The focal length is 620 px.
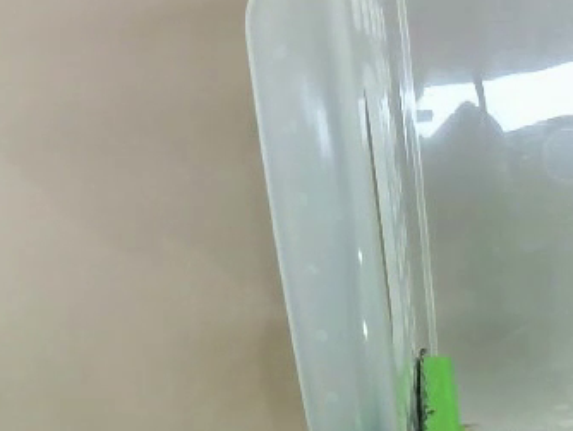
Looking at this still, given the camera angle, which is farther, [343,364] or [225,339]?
[225,339]

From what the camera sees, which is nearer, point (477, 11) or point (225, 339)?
point (477, 11)

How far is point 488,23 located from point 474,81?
0.63 inches

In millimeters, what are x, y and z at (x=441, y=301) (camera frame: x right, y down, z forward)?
(44, 25, 173)

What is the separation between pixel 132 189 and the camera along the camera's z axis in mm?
183

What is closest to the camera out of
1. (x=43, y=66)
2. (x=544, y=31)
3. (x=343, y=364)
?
(x=343, y=364)

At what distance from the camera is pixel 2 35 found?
0.18m

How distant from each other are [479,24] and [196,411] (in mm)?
149

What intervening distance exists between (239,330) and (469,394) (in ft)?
0.24

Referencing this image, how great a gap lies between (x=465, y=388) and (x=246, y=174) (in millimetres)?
92

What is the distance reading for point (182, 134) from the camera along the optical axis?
17.4 centimetres

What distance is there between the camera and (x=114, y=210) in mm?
186

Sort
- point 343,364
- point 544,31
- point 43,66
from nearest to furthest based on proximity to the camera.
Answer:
point 343,364 < point 544,31 < point 43,66

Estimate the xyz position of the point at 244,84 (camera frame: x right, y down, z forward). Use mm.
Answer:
(-12, -35, 166)

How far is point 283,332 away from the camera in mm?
185

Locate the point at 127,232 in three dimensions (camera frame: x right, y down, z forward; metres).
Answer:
(-0.049, 0.005, 0.187)

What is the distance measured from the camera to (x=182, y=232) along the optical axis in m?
0.18

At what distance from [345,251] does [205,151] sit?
98mm

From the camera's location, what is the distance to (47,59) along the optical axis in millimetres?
177

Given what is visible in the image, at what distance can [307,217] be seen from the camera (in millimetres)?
81

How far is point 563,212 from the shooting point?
15.9 centimetres

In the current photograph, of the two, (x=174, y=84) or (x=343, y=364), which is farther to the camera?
(x=174, y=84)
